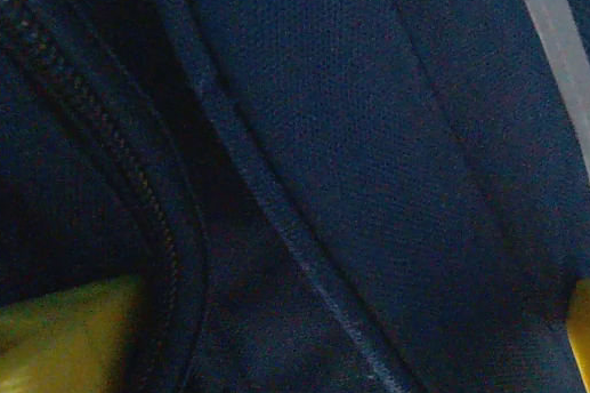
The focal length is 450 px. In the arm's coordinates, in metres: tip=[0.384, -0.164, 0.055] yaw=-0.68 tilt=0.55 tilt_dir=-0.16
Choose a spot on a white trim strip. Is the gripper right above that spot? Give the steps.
White trim strip: pixel (563, 58)
Going straight down, the gripper lands at: (363, 300)
Offset right in the image ≈ 0.041 m
Offset up in the image ≈ 0.050 m
Image right, in the arm's axes = (cos(yaw), sin(yaw)) = (cos(-0.68), sin(-0.68)) = (0.778, -0.629)
Image up, in the arm's axes = (-sin(yaw), cos(yaw)) = (0.629, 0.778)
Move = offset right × image right + offset up × image up = 0.041 × (0.778, -0.629) + 0.050 × (0.629, 0.778) = (0.063, 0.013) m
Target = tip + move = (0.384, -0.164) + (0.063, 0.013) = (0.447, -0.151) m
Distance to move = √(0.063² + 0.013²) = 0.064 m
Lined up (within 0.02 m)? 0.064 ≥ 0.02, so no
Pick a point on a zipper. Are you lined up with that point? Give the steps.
Zipper: pixel (95, 115)
Going straight down, the gripper lands at: (363, 300)
Offset right in the image ≈ -0.045 m
Offset up in the image ≈ 0.042 m
Image right, in the arm's axes = (cos(yaw), sin(yaw)) = (cos(-0.68), sin(-0.68)) = (0.778, -0.629)
Image up, in the arm's axes = (-sin(yaw), cos(yaw)) = (0.629, 0.778)
Move = offset right × image right + offset up × image up = -0.045 × (0.778, -0.629) + 0.042 × (0.629, 0.778) = (-0.009, 0.061) m
Target = tip + move = (0.384, -0.164) + (-0.009, 0.061) = (0.375, -0.103) m
Distance to move = √((-0.009)² + 0.061²) = 0.062 m
Lined up (within 0.02 m)? 0.062 ≥ 0.02, so no
